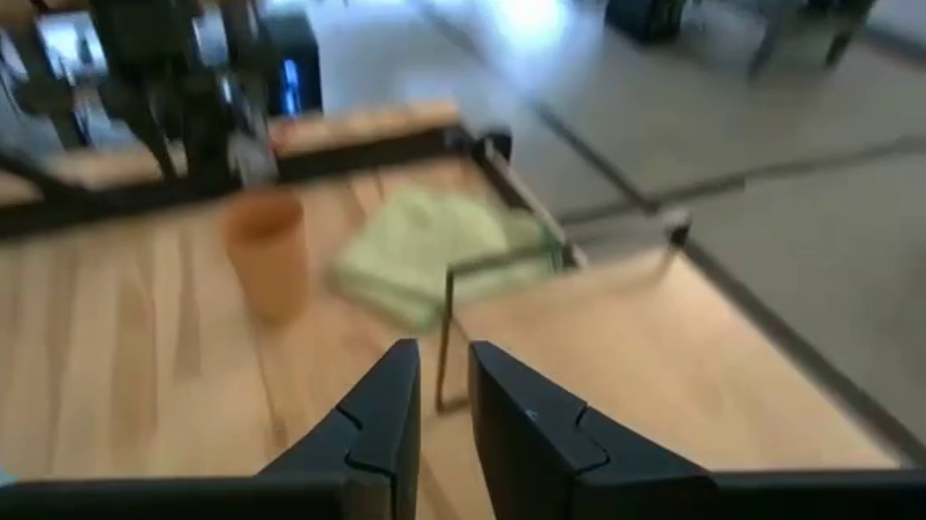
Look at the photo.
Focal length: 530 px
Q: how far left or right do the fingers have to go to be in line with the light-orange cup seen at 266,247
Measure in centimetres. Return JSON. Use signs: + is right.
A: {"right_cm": -14.2}
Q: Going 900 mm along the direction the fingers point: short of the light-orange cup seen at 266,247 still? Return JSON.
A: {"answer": false}
